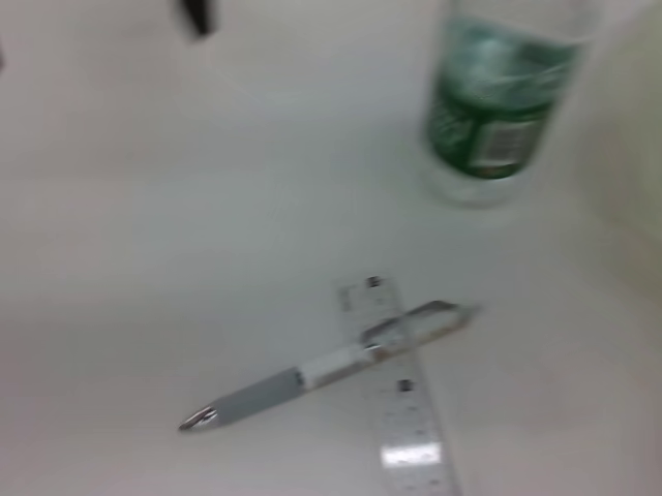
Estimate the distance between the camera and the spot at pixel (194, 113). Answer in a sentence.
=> From the lens, the spot at pixel (194, 113) is about 0.356 m away.
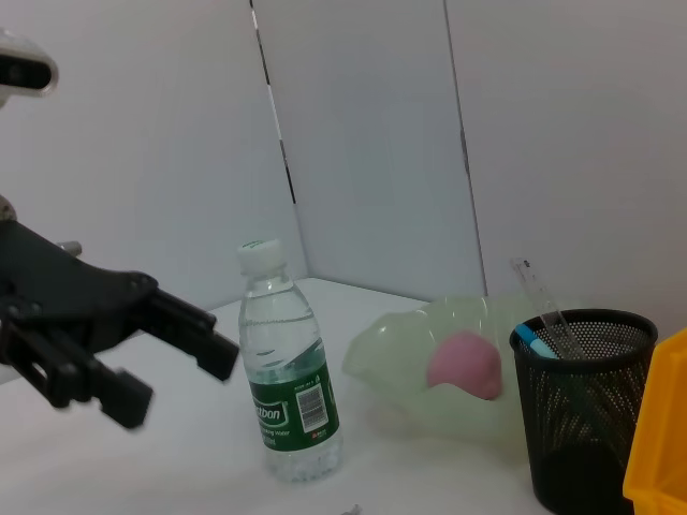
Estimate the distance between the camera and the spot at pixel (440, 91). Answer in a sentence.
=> From the lens, the spot at pixel (440, 91) is about 0.713 m away.
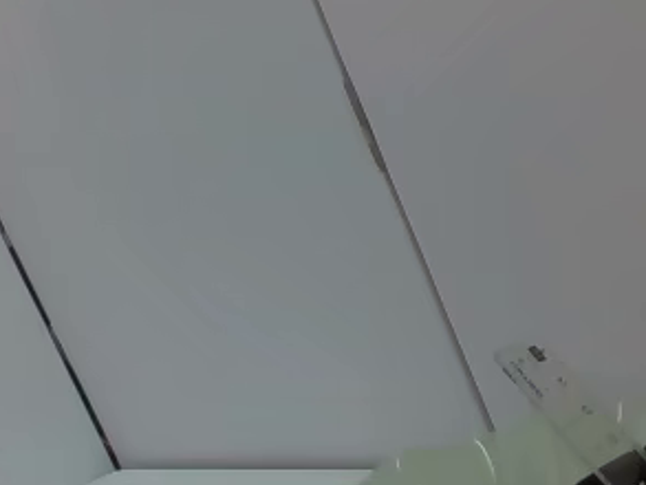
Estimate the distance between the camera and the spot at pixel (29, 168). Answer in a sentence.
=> From the lens, the spot at pixel (29, 168) is about 0.899 m away.
